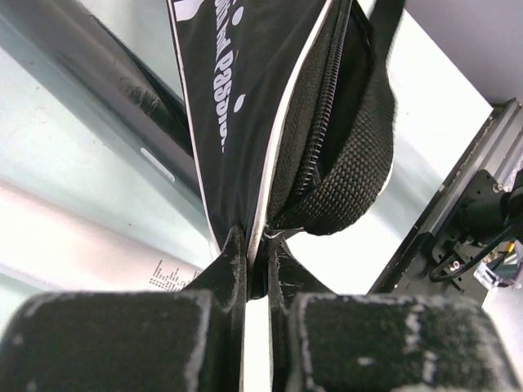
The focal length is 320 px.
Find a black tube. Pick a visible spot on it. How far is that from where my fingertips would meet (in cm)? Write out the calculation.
Where the fingertips would meet: at (259, 233), depth ≈ 14.9 cm
Black tube: at (68, 36), depth ≈ 29.1 cm
Ahead = object depth - fingertip depth = 29.1 - 14.9 = 14.2 cm
Right of the fingertips ≈ -17.7 cm
Down from the fingertips ≈ -16.3 cm
Distance = √(ahead² + right² + down²) = √(14.2² + (-17.7)² + (-16.3)²) = 27.9 cm
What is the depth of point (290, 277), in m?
0.089
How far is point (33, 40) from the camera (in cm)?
29.8
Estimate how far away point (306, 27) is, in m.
0.138
